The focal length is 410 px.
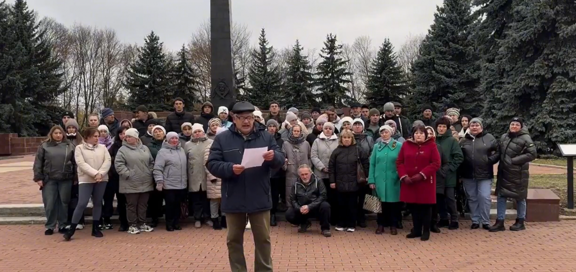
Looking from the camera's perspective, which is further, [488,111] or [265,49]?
[265,49]

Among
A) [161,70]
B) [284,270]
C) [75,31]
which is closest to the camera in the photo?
[284,270]

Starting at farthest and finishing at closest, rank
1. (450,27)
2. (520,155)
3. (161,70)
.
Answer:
(161,70), (450,27), (520,155)

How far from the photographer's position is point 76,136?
7.50 meters

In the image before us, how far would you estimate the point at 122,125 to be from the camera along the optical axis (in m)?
7.59

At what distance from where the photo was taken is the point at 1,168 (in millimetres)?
15547

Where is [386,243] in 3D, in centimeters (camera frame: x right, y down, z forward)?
(152, 165, 634)

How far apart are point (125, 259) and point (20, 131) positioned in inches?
1030

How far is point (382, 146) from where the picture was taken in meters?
6.99

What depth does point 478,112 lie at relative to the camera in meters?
25.8

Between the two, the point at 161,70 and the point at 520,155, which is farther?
the point at 161,70

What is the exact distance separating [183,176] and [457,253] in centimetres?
460

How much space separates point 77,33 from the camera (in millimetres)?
43250

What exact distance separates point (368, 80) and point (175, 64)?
15.4m

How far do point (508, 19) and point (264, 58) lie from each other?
18.0m

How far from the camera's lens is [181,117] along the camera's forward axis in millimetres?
9648

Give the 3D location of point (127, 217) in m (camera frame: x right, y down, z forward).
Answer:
(-2.80, 1.43, 7.21)

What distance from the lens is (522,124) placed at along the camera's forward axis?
7012 mm

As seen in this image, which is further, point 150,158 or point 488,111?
point 488,111

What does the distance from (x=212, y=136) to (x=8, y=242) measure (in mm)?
3746

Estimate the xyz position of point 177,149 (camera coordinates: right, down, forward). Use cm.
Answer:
(-199, 25, 745)

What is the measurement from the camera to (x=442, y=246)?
6.13 metres

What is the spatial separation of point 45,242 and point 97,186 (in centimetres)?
118
